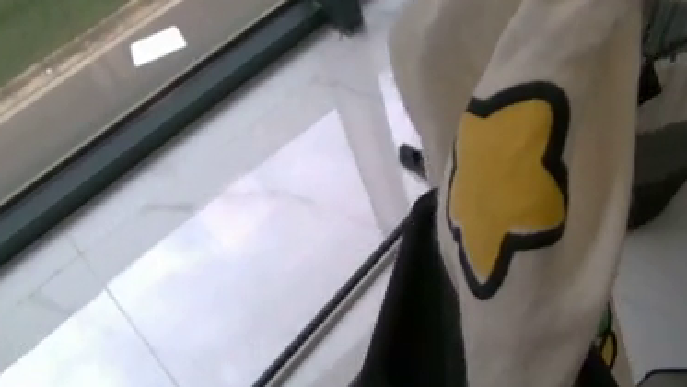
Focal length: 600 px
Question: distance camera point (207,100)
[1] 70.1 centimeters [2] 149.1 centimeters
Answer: 2

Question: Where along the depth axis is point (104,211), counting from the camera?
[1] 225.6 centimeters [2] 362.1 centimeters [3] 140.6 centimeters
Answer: 3

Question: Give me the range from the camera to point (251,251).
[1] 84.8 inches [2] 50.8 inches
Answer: 2

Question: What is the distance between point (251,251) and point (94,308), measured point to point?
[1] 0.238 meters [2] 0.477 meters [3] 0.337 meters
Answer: 3

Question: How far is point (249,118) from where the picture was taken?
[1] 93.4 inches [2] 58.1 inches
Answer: 2

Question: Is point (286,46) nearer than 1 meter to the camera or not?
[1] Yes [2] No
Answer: 2

